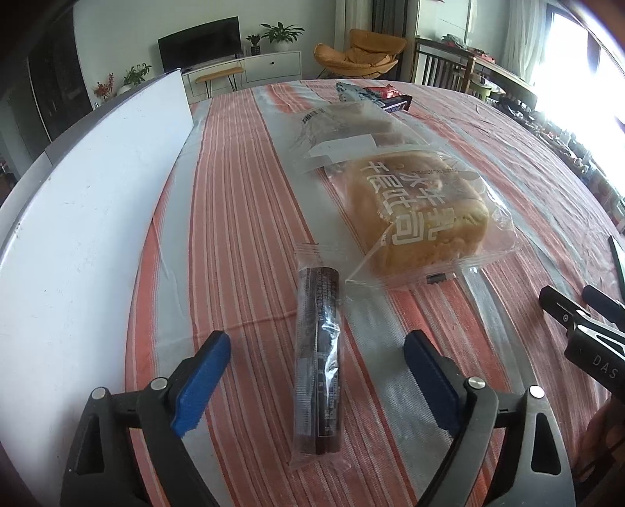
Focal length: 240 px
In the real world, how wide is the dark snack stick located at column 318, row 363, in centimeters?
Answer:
2.0cm
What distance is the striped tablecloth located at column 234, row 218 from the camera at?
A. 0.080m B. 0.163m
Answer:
B. 0.163m
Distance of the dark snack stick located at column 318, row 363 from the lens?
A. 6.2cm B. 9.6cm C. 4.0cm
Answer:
B. 9.6cm
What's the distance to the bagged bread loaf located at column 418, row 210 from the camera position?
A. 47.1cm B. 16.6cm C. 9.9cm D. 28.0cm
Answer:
C. 9.9cm
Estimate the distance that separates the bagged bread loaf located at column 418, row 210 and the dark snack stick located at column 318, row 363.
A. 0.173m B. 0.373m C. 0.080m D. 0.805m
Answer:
C. 0.080m
